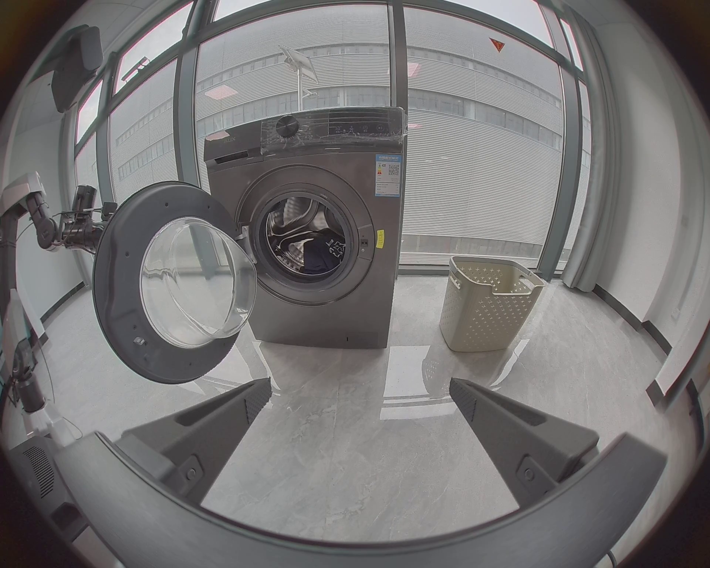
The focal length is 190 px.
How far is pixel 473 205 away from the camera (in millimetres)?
1143

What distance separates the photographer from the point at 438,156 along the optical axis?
99.2cm

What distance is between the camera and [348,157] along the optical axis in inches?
17.12

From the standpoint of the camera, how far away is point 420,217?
119.8cm

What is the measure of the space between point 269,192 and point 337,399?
0.69 m

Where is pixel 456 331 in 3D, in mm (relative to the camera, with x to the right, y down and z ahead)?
(405, 200, 713)

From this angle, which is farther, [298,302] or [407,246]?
[407,246]

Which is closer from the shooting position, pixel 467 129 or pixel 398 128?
pixel 398 128

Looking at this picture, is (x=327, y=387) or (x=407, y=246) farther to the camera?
(x=407, y=246)

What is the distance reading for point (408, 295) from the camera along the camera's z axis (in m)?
1.15

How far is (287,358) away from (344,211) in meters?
0.61

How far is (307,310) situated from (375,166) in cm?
51.6

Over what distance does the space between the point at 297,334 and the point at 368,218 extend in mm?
537

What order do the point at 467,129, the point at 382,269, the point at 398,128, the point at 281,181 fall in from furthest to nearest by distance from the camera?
the point at 467,129 → the point at 382,269 → the point at 281,181 → the point at 398,128

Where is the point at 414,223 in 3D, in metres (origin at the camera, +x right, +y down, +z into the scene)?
(0.387, -0.394, 1.221)

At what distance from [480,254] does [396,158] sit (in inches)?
49.82

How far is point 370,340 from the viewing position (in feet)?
2.45

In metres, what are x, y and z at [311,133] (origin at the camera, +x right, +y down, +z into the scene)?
(-0.112, -0.375, 0.400)

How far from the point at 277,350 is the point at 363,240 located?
1.961 ft

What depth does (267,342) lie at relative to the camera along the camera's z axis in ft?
2.65

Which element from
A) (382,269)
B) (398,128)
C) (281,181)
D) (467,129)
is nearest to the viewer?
(398,128)

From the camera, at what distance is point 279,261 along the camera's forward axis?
670mm

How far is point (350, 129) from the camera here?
1.295 ft
